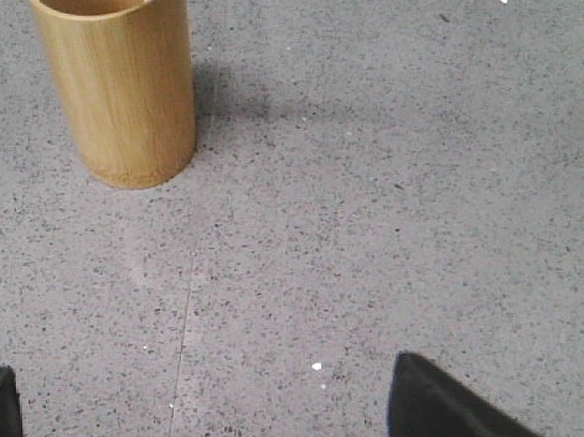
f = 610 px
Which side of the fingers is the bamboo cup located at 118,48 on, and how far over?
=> 4.1 cm to the left
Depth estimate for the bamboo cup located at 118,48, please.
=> ~29.2 cm
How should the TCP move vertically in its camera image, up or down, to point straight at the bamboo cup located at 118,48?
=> up
